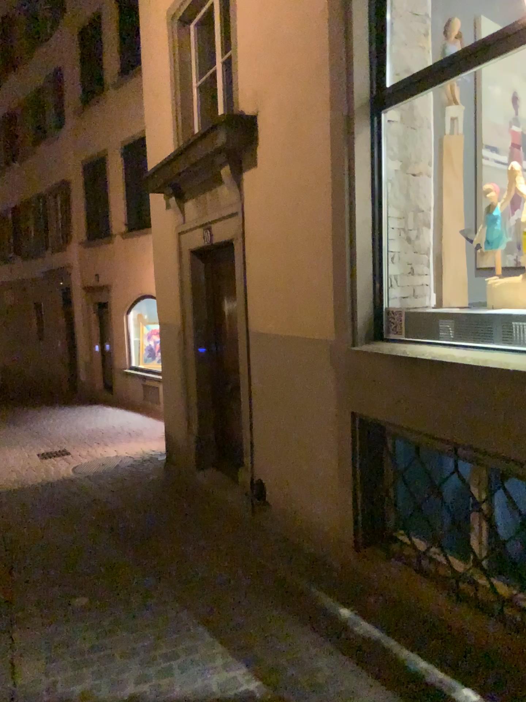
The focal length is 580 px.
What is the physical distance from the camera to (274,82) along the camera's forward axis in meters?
3.98

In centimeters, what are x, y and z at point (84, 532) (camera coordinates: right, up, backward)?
(-136, -145, -448)

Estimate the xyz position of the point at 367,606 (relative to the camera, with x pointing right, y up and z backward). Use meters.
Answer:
(0.55, -1.38, -3.07)

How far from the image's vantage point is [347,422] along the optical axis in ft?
11.3

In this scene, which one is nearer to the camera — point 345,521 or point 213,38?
point 345,521

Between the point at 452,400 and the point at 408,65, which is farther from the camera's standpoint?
the point at 408,65

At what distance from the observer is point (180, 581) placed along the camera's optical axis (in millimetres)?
3549

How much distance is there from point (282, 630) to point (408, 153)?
280 cm

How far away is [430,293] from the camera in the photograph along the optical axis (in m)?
3.56

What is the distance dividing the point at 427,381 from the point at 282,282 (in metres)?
1.56

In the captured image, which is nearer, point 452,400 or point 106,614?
point 452,400

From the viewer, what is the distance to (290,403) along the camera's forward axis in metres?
4.12

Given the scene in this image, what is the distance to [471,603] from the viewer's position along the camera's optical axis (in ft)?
9.20

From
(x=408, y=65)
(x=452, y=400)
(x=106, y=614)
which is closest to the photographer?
(x=452, y=400)

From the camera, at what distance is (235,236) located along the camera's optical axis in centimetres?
473

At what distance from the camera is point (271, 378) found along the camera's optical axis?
4.37 m

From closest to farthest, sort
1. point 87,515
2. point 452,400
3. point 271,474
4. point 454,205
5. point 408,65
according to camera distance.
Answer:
point 452,400 < point 454,205 < point 408,65 < point 271,474 < point 87,515

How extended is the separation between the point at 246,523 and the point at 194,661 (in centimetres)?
181

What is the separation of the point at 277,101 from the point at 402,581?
3.10 meters

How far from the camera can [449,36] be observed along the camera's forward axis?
395 centimetres

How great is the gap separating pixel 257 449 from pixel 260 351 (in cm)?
84

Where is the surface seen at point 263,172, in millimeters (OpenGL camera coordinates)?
(8, 1225, -4199)

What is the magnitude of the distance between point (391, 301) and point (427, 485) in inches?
46.8
